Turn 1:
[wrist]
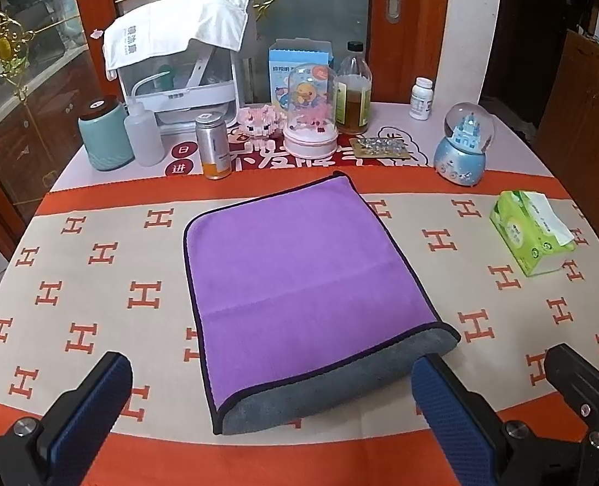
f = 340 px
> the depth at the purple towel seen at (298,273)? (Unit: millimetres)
444 mm
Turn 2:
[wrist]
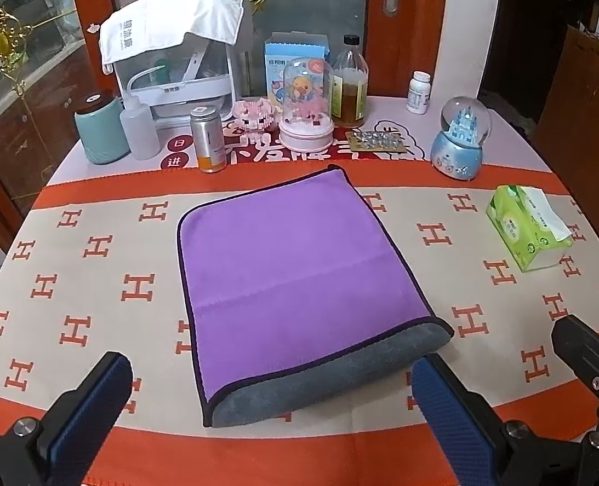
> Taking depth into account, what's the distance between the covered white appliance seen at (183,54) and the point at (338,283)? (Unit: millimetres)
532 mm
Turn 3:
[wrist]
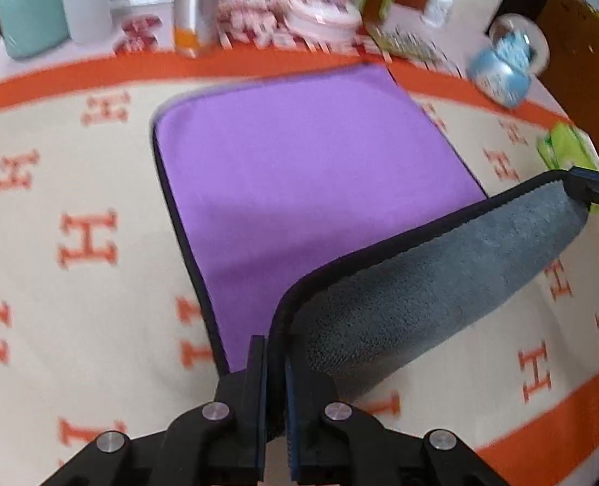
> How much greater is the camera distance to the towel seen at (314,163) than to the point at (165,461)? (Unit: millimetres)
223 mm
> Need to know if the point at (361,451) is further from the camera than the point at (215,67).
No
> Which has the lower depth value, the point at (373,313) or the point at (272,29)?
The point at (373,313)
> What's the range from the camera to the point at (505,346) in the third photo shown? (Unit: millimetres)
239 mm
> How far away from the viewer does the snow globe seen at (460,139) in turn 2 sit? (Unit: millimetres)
546 mm
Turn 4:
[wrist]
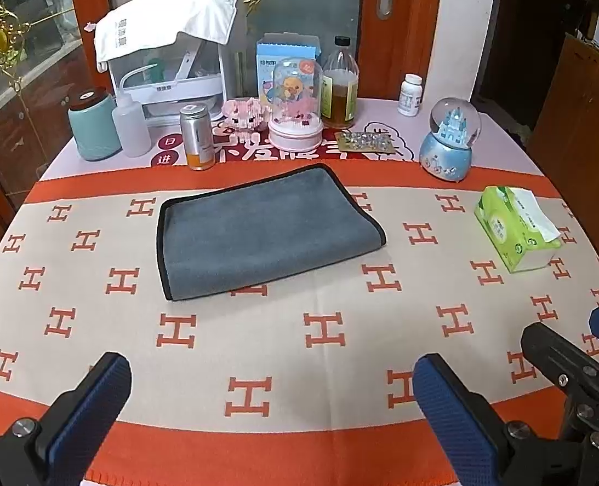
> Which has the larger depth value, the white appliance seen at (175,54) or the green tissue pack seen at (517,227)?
The white appliance
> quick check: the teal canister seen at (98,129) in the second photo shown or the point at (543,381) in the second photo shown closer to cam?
The point at (543,381) in the second photo shown
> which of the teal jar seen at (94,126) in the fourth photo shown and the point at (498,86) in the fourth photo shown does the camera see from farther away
The point at (498,86) in the fourth photo shown
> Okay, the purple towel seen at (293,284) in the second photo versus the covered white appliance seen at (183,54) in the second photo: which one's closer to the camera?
The purple towel
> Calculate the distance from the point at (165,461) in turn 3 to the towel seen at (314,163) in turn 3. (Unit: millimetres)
252 mm
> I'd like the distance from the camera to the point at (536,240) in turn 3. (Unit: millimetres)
192 mm
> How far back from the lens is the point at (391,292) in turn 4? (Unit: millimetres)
426 mm
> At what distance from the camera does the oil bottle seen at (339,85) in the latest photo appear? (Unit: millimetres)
620 mm
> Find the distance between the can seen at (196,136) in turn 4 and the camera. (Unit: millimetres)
535 mm
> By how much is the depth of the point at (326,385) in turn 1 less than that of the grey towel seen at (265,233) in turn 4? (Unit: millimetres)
136 mm
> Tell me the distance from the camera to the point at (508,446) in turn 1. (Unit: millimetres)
63 mm
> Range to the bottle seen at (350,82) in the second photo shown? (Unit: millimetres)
610 mm
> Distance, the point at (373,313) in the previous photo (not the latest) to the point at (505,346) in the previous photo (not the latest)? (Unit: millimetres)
183 mm
